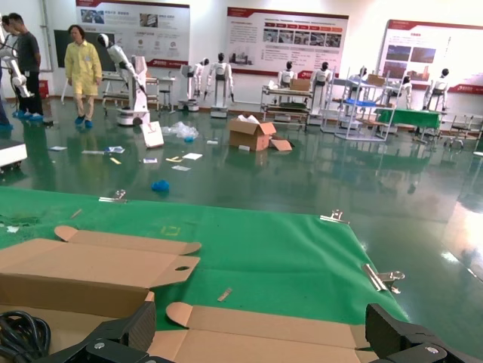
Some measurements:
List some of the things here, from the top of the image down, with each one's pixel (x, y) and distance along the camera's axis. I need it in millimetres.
1. wall poster board: [159, 32], 7093 mm
2. wall poster board: [260, 41], 6949 mm
3. wall poster board: [421, 50], 6352 mm
4. white humanoid robot: [134, 73], 5229 mm
5. white humanoid robot: [223, 77], 7114 mm
6. white humanoid robot: [321, 79], 6913 mm
7. open brown cardboard box: [296, 84], 6967 mm
8. white humanoid robot: [438, 87], 6440 mm
9. white humanoid robot: [188, 99], 7414 mm
10. green covered table: [415, 118], 6184 mm
11. clear plastic bag: [179, 129], 5042 mm
12. cardboard box with trash: [249, 132], 4351 mm
13. white humanoid robot: [12, 153], 2773 mm
14. silver metal clip: [118, 196], 830 mm
15. silver metal clip: [336, 215], 821 mm
16. green covered table: [306, 266], 577 mm
17. open brown cardboard box: [90, 279], 421 mm
18. silver metal clip: [382, 281], 545 mm
19. open brown cardboard box: [213, 335], 404 mm
20. black coiled cable: [24, 338], 370 mm

